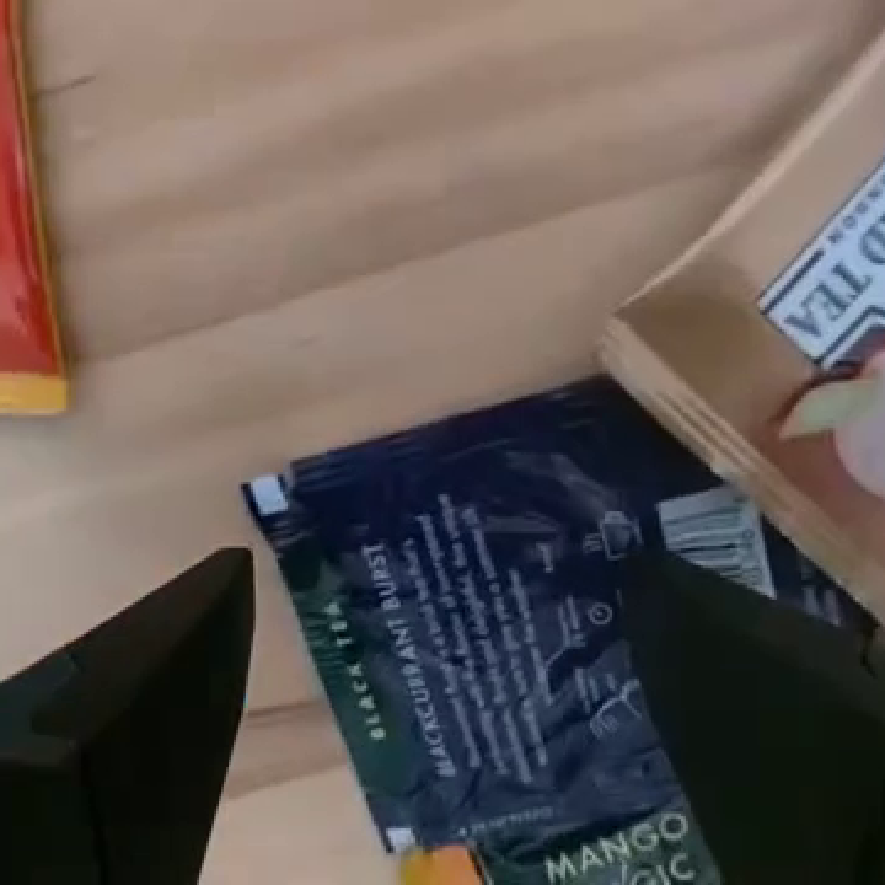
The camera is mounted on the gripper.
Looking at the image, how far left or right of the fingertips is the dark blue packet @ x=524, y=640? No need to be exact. Right 1 cm
